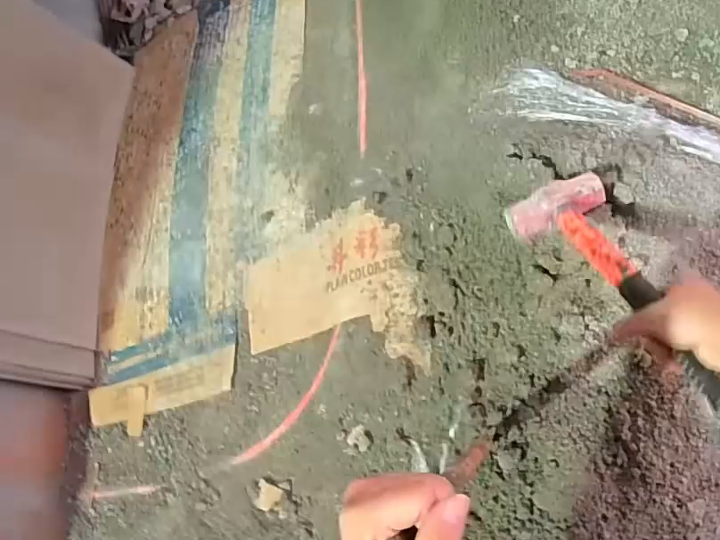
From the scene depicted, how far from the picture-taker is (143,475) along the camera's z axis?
2.991ft

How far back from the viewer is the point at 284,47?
1.052 m

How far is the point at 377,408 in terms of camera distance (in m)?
0.710

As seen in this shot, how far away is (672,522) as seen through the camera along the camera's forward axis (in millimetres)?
466

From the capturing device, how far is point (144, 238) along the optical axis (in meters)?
1.079

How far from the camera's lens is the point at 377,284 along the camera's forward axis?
29.49 inches

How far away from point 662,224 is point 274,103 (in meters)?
0.743

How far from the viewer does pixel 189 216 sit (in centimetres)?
103.1

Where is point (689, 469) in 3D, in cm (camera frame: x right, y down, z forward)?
(33.7, 21.5, 47.2)

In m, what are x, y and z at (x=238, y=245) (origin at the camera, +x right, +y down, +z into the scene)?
(-0.213, -0.043, 0.932)

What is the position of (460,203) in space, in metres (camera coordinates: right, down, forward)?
(0.131, -0.087, 0.713)

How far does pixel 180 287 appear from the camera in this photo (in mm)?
985

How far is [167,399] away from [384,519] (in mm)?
752

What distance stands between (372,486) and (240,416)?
1.989 feet

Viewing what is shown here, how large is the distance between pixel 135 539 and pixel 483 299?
0.803 m

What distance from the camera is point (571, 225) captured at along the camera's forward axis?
0.517 m
